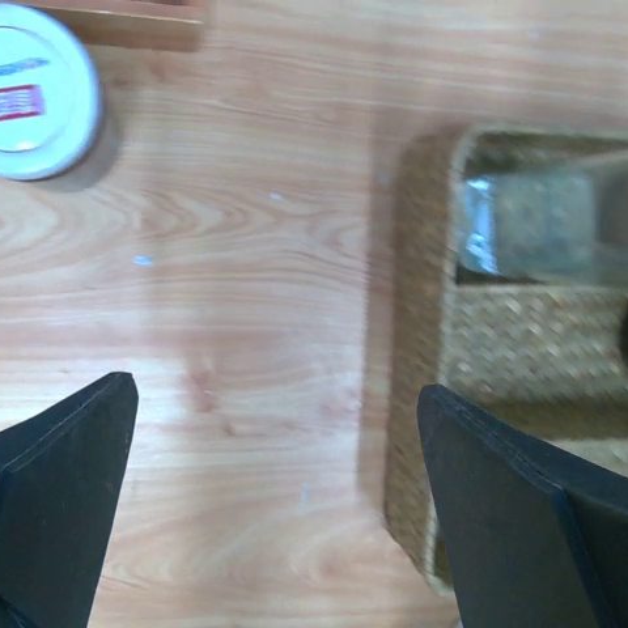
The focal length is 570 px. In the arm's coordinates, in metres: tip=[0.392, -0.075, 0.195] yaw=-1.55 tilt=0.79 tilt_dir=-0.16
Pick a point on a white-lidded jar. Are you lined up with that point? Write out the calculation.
White-lidded jar: pixel (11, 90)
Going straight down, the gripper lands at: (224, 320)
Error right in the picture ≈ -0.085 m
Error up in the picture ≈ 0.095 m
Picture right, in the arm's axes = (cos(yaw), sin(yaw)) = (cos(-1.55), sin(-1.55)) = (0.021, -1.000)
Picture up, in the arm's axes = (-sin(yaw), cos(yaw)) = (1.000, 0.021)
Move = error right × picture right + error up × picture up = -0.085 × (0.021, -1.000) + 0.095 × (1.000, 0.021) = (0.093, 0.087) m
Goal = tip + move = (0.392, -0.075) + (0.093, 0.087) = (0.485, 0.012) m
Distance to move = √(0.093² + 0.087²) = 0.127 m
Lined up (within 0.02 m)? 0.127 ≥ 0.02, so no
